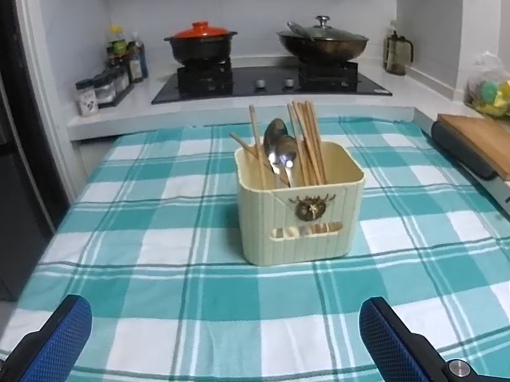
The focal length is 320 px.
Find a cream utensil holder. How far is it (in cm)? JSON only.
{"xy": [273, 234], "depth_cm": 40.1}
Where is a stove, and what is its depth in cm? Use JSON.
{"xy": [221, 79], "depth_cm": 100.3}
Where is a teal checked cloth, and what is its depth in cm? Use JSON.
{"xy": [219, 354], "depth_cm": 32.9}
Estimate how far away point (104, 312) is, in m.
0.38
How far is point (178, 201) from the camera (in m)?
0.58
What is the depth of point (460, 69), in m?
0.77
